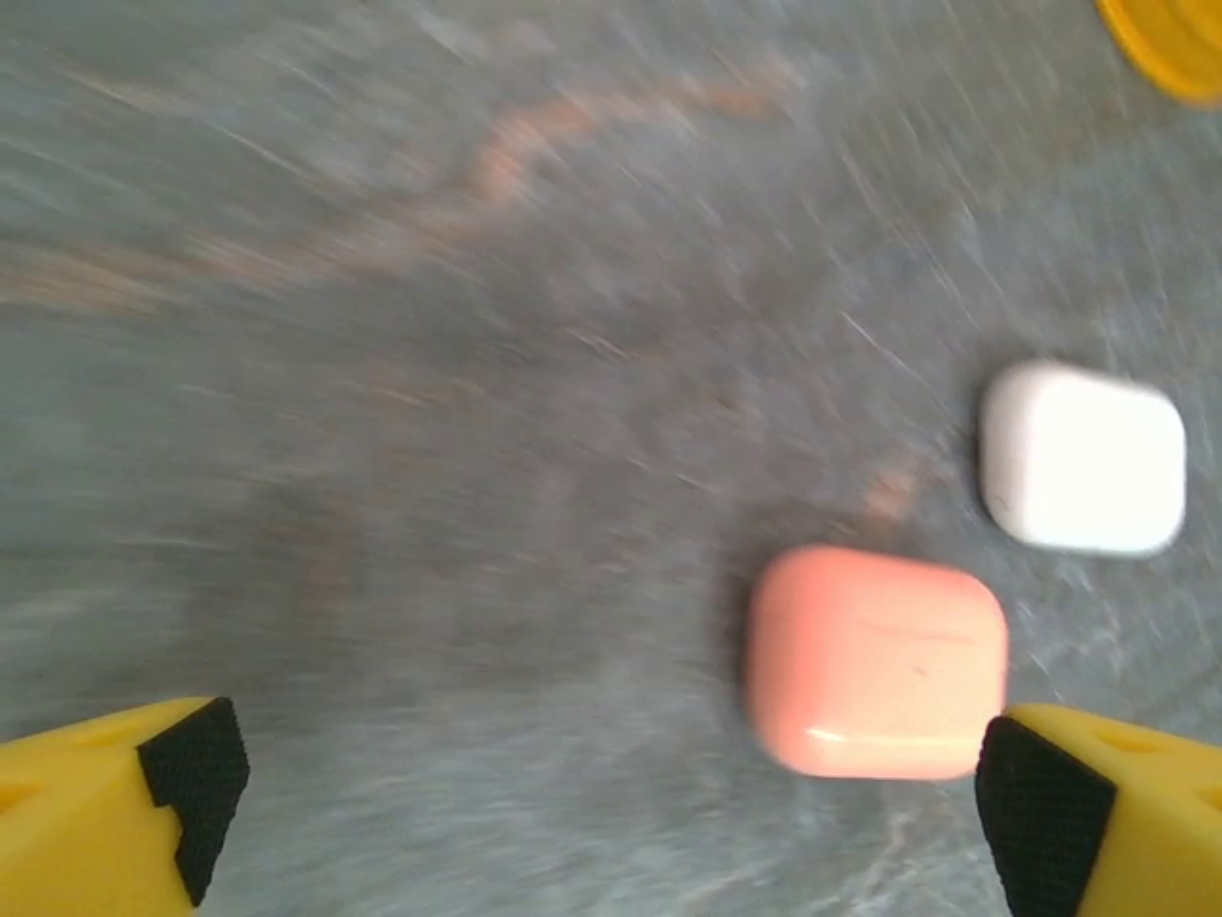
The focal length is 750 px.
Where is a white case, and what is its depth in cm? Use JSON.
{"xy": [1083, 459], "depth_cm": 17.6}
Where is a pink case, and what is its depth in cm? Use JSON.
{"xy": [879, 660], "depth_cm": 14.6}
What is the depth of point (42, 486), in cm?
11.2
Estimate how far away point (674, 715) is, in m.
0.149
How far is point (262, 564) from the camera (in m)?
0.123
